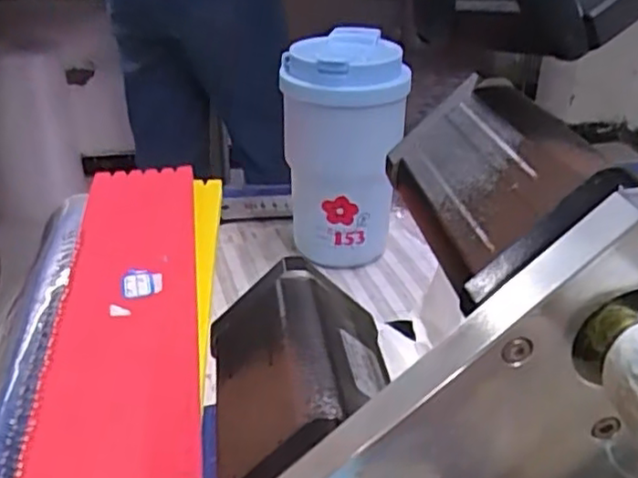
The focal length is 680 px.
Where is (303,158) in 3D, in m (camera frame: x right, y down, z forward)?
(-0.010, -0.054, 0.455)

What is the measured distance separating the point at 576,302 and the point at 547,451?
0.036 metres

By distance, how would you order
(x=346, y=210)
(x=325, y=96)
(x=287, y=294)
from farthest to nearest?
(x=346, y=210)
(x=325, y=96)
(x=287, y=294)

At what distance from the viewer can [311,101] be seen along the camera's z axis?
42.9 centimetres

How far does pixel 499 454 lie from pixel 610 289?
0.135 ft

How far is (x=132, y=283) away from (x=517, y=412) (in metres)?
0.326

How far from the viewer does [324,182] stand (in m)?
0.463

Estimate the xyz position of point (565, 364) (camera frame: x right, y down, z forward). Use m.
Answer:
(0.046, 0.024, 0.128)

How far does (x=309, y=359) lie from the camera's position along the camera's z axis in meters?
0.171

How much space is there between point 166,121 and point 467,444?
1.224m

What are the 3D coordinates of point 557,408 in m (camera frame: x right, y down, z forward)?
(0.047, 0.033, 0.134)

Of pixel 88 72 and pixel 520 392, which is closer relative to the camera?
pixel 520 392

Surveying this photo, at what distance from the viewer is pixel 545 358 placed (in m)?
0.126

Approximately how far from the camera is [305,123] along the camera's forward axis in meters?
0.438

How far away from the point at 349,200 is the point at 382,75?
0.087 m

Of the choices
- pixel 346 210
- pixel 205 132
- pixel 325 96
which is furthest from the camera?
pixel 205 132

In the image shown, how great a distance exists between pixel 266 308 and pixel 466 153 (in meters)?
0.073

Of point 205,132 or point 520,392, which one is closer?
point 520,392

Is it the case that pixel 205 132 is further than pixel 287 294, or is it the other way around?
pixel 205 132

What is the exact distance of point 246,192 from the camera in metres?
0.596

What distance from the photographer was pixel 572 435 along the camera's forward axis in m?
0.138

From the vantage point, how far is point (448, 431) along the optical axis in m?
0.132

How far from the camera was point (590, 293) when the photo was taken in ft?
0.398
